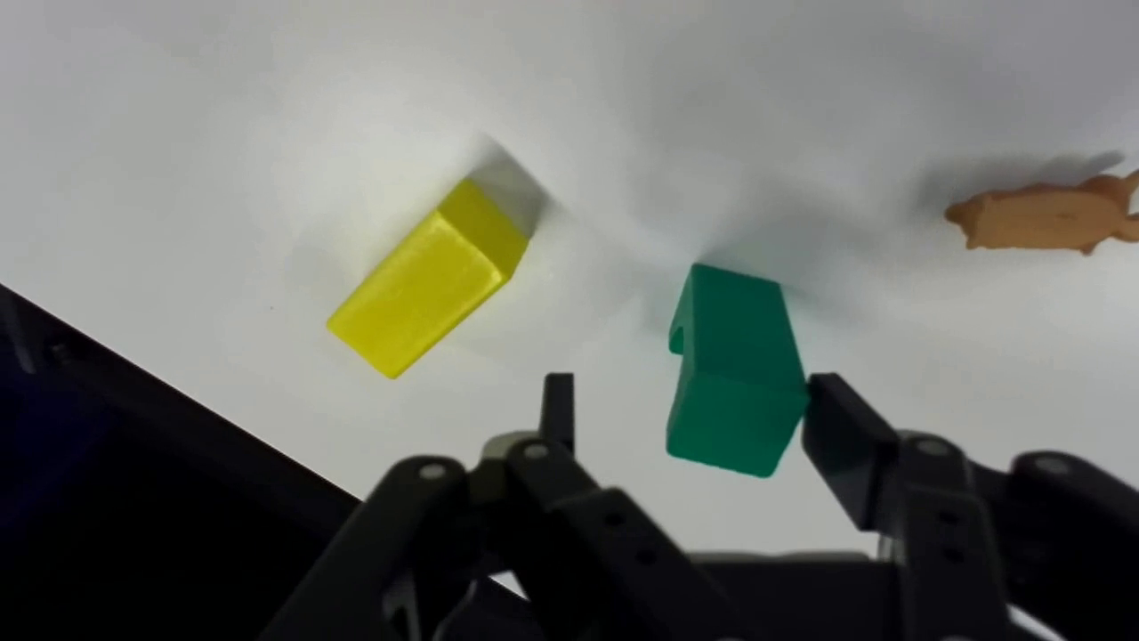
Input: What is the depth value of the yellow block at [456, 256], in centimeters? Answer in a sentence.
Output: Relative to the camera, the yellow block at [456, 256] sits at a depth of 18.8 centimeters.
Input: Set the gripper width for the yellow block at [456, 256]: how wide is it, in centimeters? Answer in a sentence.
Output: The estimated width of the yellow block at [456, 256] is 2.8 centimeters.
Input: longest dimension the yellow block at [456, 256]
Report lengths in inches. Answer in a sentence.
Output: The longest side of the yellow block at [456, 256] is approximately 2.5 inches.
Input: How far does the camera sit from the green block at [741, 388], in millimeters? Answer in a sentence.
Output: The distance from the camera to the green block at [741, 388] is 162 millimeters.
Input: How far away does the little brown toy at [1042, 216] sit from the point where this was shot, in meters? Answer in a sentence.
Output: The range from the camera to the little brown toy at [1042, 216] is 0.175 meters.
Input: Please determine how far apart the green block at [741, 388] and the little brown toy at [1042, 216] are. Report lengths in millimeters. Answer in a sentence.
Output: As the crow flies, the green block at [741, 388] to the little brown toy at [1042, 216] is 96 millimeters.
